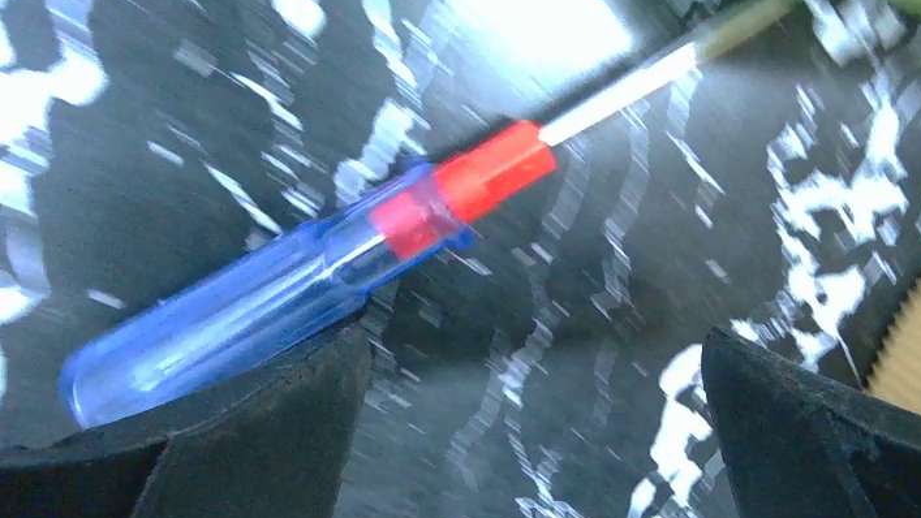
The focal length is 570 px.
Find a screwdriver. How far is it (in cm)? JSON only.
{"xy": [305, 279], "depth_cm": 12.8}
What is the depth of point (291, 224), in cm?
13.5
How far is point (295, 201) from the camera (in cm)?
13.3
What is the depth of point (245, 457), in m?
0.089
